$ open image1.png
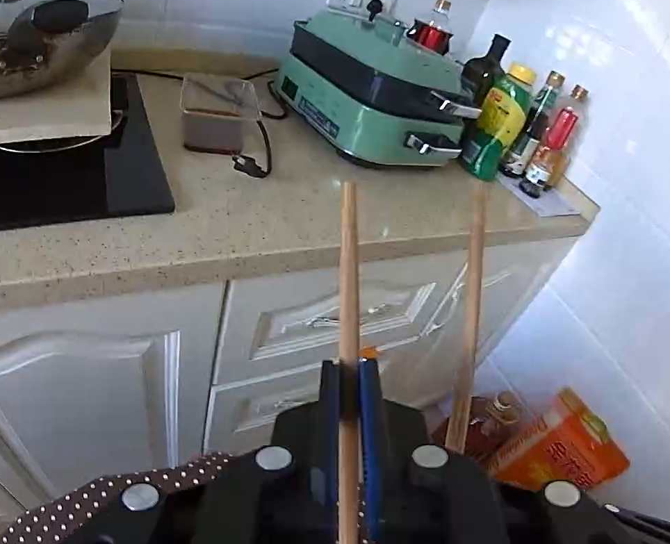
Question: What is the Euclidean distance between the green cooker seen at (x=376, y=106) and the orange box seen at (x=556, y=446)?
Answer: 89.3 centimeters

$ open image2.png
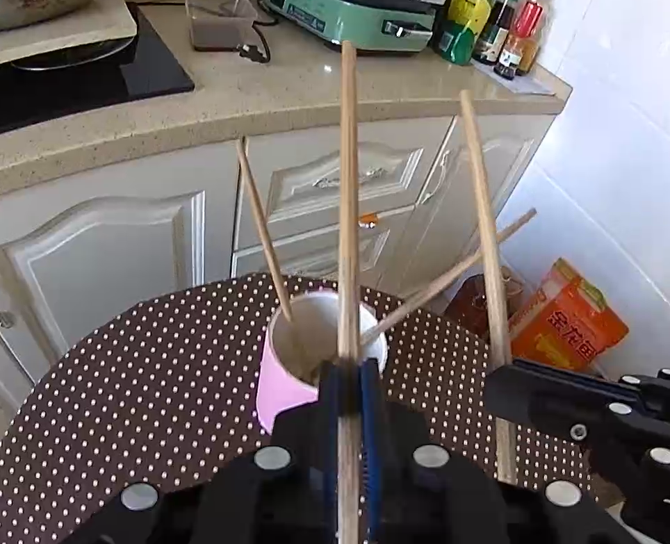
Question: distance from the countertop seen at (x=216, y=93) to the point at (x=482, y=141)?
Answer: 56.2 centimeters

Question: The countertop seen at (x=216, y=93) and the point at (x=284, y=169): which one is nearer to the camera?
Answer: the countertop seen at (x=216, y=93)

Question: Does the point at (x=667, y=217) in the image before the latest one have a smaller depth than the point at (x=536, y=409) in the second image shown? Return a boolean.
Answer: false

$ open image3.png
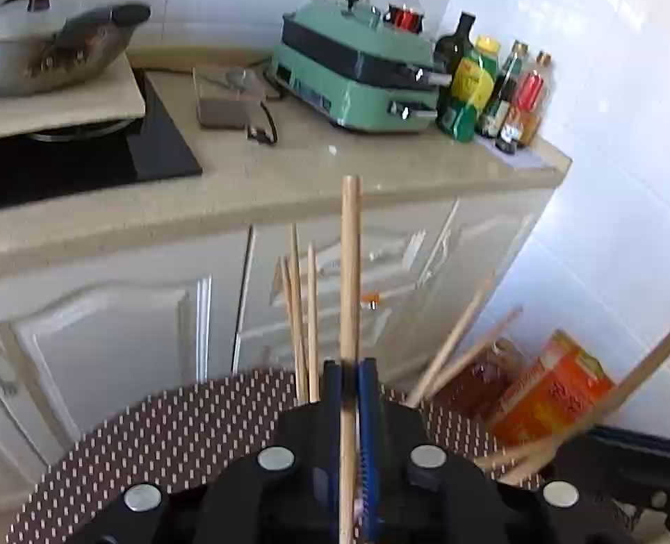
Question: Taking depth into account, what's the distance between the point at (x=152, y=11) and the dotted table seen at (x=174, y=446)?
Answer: 82.3 centimeters

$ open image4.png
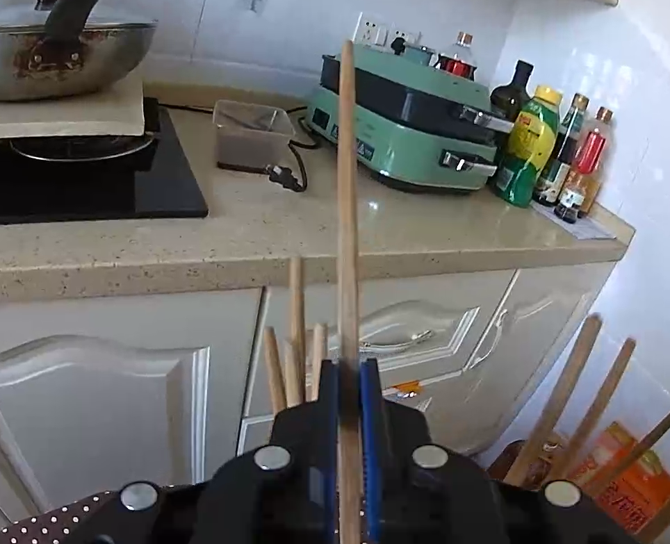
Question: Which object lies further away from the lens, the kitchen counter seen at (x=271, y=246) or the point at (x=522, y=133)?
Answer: the point at (x=522, y=133)

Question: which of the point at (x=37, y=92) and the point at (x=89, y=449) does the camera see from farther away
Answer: the point at (x=89, y=449)

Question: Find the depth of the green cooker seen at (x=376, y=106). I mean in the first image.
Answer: 56.6 centimeters

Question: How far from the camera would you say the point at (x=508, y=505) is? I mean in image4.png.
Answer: 6.8 centimeters

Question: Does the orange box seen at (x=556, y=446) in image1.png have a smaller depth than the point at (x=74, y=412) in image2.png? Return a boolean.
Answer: false

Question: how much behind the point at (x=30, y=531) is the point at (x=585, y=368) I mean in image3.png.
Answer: 72.5 centimeters

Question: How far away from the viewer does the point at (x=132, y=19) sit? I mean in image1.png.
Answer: 63.3 centimeters

